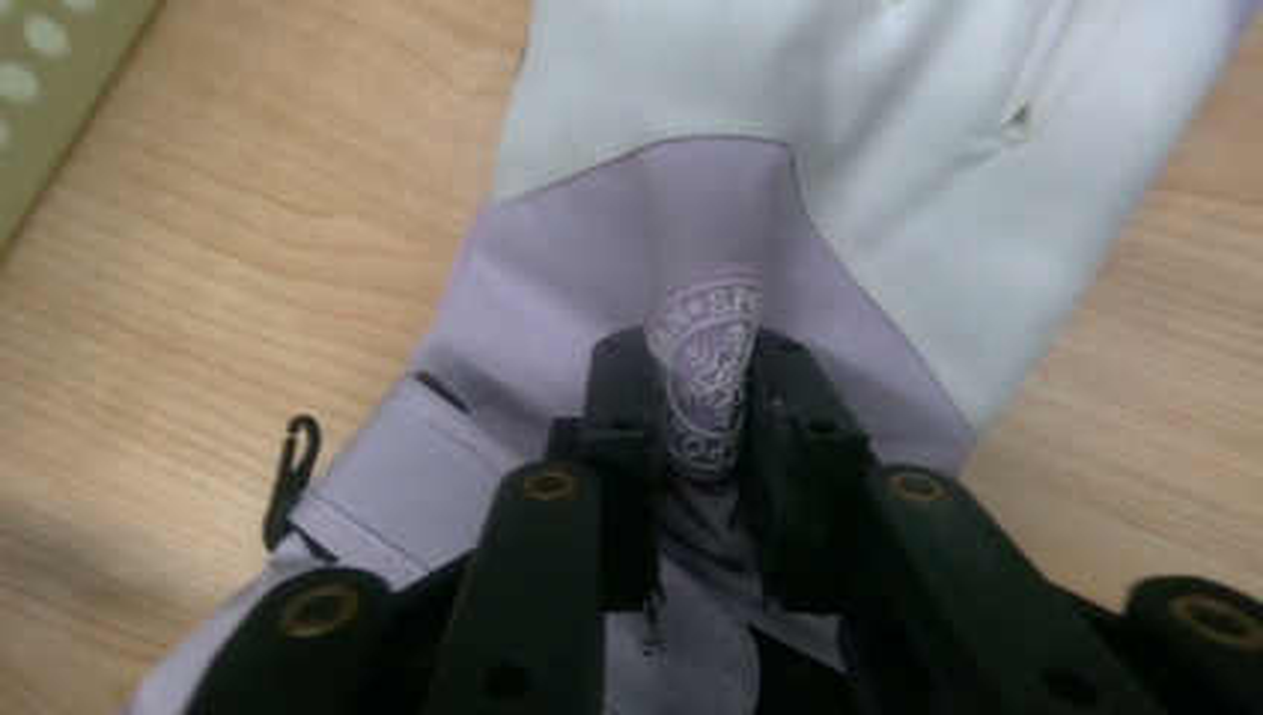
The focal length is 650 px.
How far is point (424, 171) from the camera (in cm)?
18.0
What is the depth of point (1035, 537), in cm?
14.5
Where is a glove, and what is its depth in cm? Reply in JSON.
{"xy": [847, 174], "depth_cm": 9.9}
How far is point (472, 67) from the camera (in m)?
0.18
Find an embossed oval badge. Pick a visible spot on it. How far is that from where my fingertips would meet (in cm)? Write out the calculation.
Where the fingertips would meet: at (681, 394), depth ≈ 11.2 cm
Embossed oval badge: at (704, 323), depth ≈ 9.2 cm
Ahead = object depth − fingertip depth = 9.2 − 11.2 = -2.0 cm
Right of the fingertips ≈ 0.2 cm
Down from the fingertips ≈ -1.1 cm
Distance = √(ahead² + right² + down²) = √((-2.0)² + 0.2² + (-1.1)²) = 2.3 cm
